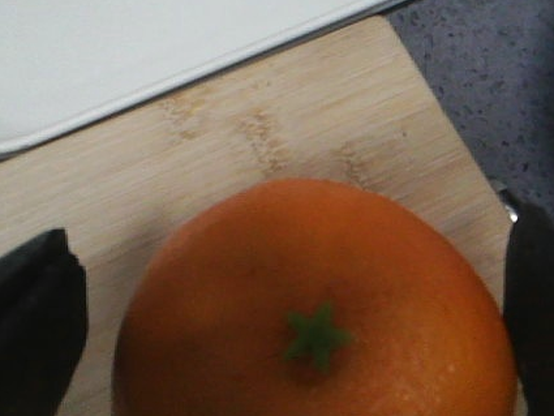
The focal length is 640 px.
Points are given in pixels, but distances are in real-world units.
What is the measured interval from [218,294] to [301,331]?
0.053 ft

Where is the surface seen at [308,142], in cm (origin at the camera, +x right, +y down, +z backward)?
(0.9, -1.8, -17.4)

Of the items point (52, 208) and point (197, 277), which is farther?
point (52, 208)

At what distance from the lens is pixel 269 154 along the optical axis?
0.173 metres

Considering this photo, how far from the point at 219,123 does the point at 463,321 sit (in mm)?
96

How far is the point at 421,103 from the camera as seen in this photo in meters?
0.177

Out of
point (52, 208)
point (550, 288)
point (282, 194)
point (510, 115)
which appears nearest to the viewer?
point (550, 288)

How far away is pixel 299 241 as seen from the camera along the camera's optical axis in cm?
10.8

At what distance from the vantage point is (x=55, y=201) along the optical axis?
170mm

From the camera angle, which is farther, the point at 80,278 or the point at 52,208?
the point at 52,208

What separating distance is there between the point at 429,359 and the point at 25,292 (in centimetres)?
5.8

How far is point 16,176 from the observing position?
0.565 ft

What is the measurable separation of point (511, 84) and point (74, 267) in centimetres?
14.9

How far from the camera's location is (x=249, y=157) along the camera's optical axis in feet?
0.568

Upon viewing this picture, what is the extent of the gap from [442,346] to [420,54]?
12.4 cm

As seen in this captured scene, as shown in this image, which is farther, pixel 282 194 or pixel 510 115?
pixel 510 115

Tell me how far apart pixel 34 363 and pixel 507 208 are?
0.125 metres

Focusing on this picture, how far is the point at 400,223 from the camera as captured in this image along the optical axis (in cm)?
11.4

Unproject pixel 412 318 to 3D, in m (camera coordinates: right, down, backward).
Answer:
(0.021, 0.017, -0.099)

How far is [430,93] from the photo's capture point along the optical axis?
0.178 metres

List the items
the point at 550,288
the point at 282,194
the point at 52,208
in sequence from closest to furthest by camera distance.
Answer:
the point at 550,288 → the point at 282,194 → the point at 52,208

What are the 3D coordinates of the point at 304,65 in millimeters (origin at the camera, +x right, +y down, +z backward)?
(8, -41, -181)

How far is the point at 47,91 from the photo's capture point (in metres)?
0.194
